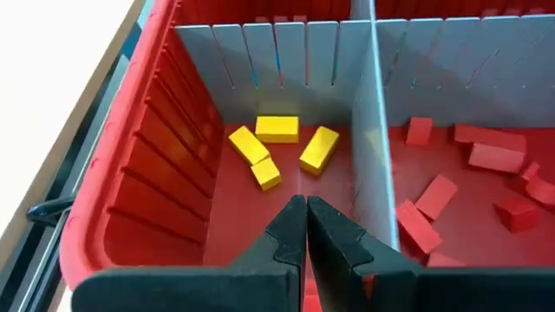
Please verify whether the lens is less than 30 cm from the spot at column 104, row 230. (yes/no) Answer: yes
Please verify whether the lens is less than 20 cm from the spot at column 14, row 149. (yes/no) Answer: no
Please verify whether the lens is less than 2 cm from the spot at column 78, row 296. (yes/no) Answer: no
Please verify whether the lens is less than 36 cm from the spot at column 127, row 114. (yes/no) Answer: yes
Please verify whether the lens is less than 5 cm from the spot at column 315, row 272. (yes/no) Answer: no
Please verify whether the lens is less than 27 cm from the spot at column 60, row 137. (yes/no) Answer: no
